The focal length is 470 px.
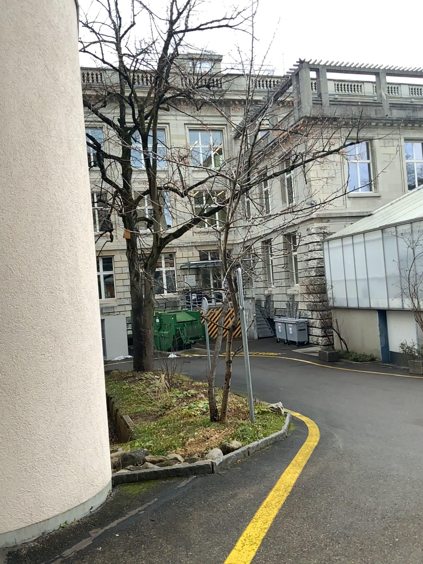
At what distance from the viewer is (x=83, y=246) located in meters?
4.01

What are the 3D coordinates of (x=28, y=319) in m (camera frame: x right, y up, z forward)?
(-1.28, -0.31, 3.31)

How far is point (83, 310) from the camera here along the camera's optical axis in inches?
155

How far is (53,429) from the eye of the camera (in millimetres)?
3418

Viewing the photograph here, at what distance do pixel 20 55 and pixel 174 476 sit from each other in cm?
382

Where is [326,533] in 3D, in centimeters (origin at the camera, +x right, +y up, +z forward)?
(77, -172, 314)

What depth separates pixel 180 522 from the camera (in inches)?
134

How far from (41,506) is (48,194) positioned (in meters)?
2.26

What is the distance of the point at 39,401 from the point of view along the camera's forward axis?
131 inches

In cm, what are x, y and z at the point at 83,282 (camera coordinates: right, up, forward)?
(-108, -5, 398)

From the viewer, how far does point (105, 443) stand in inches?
156

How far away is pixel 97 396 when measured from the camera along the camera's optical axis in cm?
392

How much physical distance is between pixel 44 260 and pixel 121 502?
205cm

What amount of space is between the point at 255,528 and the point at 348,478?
122cm

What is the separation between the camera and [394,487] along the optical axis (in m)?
3.86

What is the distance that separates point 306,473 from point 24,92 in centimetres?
392

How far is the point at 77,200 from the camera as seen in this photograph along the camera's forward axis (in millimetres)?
3889
